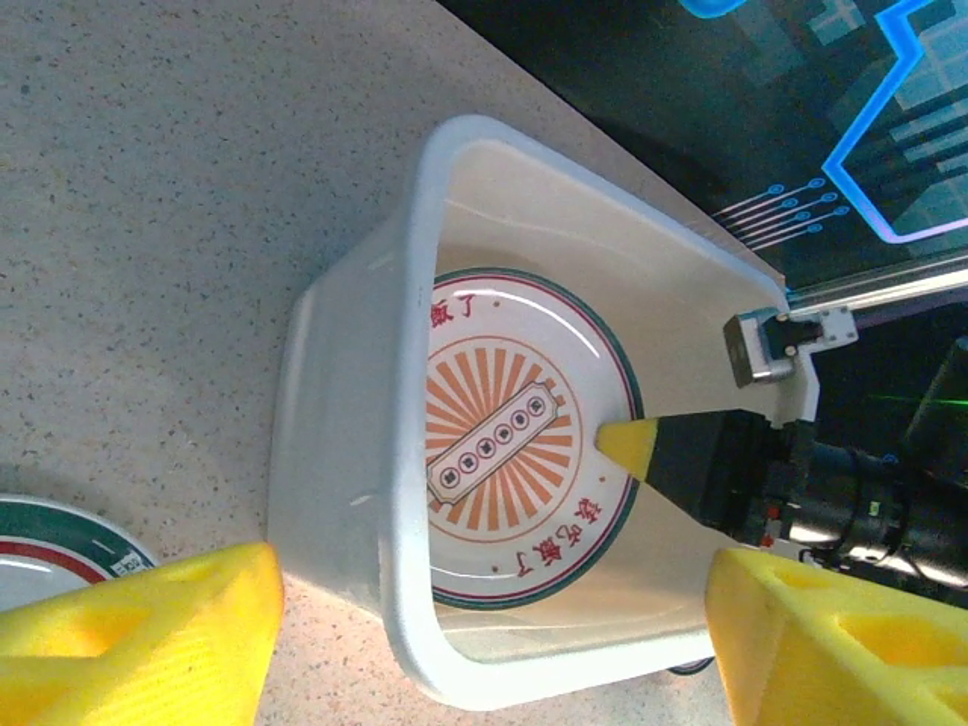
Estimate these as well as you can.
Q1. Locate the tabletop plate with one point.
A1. (x=47, y=537)

